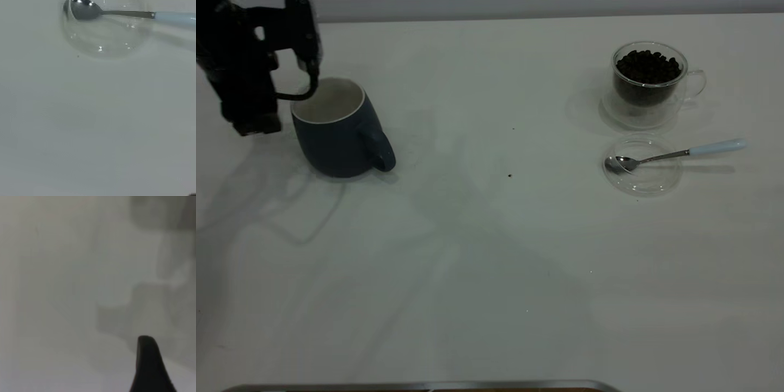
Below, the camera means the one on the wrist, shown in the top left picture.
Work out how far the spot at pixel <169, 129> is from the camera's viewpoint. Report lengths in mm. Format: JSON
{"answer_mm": 523}
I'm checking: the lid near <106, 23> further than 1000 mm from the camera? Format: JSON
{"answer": false}
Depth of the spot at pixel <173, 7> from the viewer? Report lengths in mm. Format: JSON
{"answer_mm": 586}
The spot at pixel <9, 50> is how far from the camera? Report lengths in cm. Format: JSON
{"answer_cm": 55.1}
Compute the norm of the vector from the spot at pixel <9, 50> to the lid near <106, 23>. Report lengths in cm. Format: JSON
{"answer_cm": 9.6}
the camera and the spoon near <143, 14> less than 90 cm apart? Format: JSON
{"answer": true}
